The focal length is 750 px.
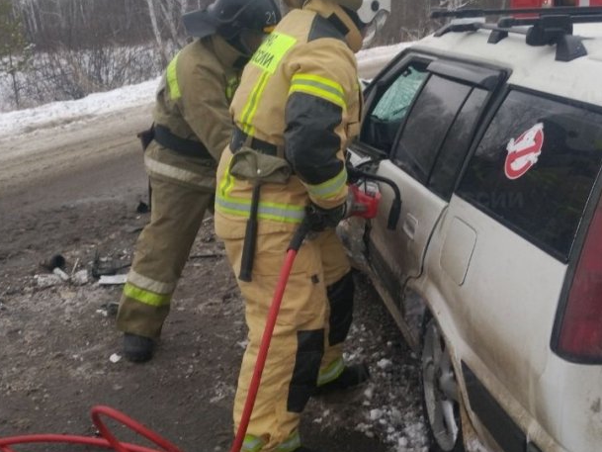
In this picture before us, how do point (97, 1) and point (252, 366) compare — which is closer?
point (252, 366)

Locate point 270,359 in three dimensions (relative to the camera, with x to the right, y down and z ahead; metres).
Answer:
(-0.11, 0.49, 2.82)

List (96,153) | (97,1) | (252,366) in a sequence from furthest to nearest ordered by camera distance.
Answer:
1. (97,1)
2. (96,153)
3. (252,366)

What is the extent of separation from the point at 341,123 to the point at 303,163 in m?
0.22

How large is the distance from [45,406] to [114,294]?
1252 mm

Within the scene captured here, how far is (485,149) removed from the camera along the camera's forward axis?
2.53 metres

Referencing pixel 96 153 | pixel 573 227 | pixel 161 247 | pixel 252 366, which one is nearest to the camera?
pixel 573 227

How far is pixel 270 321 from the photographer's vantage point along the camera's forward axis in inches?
105

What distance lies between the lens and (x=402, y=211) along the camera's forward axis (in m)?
3.16

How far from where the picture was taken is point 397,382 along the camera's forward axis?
3.48 m

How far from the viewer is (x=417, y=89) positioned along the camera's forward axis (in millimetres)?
3581

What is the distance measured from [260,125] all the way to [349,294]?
986 millimetres

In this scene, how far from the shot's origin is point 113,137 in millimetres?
9982

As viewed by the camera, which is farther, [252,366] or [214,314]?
[214,314]

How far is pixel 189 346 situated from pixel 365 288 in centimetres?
110

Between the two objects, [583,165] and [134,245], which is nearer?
[583,165]

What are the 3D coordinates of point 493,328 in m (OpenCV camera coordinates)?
(0.54, 0.28, 2.12)

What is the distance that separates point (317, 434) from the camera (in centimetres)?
319

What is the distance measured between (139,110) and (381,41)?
64.5 ft

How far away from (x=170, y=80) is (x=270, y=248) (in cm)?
130

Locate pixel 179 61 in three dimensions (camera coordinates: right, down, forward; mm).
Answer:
(-603, -814, 3687)

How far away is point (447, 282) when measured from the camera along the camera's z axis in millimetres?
2528

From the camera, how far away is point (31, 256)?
17.8 ft
